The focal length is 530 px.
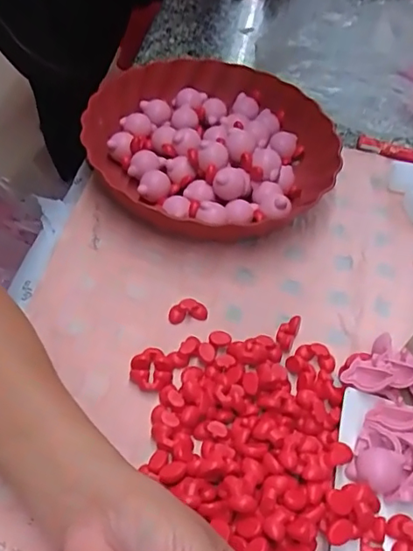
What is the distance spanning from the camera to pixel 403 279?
0.490m

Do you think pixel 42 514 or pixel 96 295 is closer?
pixel 42 514

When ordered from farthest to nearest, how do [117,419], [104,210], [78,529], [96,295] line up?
[104,210] → [96,295] → [117,419] → [78,529]

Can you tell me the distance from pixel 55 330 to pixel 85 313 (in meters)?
0.028

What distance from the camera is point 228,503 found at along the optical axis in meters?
0.321

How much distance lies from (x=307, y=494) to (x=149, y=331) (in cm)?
17.0

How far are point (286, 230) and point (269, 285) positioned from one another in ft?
0.222

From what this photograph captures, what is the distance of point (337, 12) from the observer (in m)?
0.705

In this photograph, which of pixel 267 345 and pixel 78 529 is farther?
pixel 267 345

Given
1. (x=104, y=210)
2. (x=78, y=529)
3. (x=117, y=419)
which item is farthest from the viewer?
(x=104, y=210)

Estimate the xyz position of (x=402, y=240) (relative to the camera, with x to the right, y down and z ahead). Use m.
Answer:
(0.188, -0.033, 0.519)

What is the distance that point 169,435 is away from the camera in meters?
0.358

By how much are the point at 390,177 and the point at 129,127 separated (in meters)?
0.278

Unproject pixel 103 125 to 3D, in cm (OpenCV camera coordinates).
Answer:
(-10.7, -15.6, 55.8)

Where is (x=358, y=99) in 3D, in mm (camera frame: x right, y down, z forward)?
(172, -200, 625)

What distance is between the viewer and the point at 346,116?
2.058 ft

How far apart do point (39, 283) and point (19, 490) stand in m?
0.190

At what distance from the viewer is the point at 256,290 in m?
0.465

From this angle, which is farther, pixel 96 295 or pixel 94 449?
pixel 96 295

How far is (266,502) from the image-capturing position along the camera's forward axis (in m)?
0.326

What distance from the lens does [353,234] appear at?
1.710ft

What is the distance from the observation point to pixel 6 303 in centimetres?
37.3

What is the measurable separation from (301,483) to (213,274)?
0.645 feet
